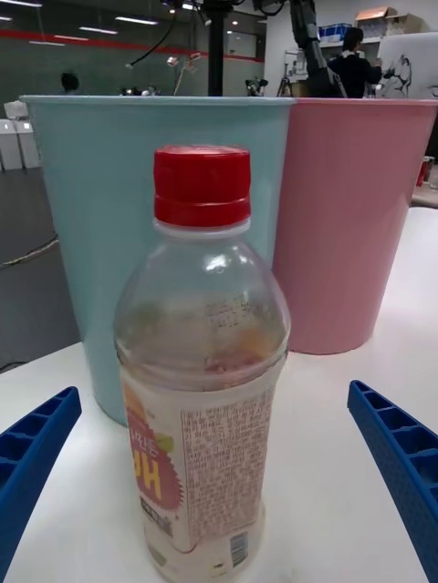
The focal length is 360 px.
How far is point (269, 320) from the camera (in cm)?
12.1
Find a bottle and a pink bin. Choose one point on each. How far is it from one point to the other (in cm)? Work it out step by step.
Bottle: at (201, 344), depth ≈ 11.1 cm
Pink bin: at (347, 189), depth ≈ 26.9 cm
Gap in the image plane ≈ 14.0 cm
Depth gap = 26.9 − 11.1 = 15.8 cm
Total distance = √(gap in the image plane² + depth gap²) = √(14.0² + 15.8²) = 21.1 cm
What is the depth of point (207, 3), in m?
0.676
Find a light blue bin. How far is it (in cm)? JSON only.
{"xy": [98, 168], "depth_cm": 17.1}
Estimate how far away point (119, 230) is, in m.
0.184
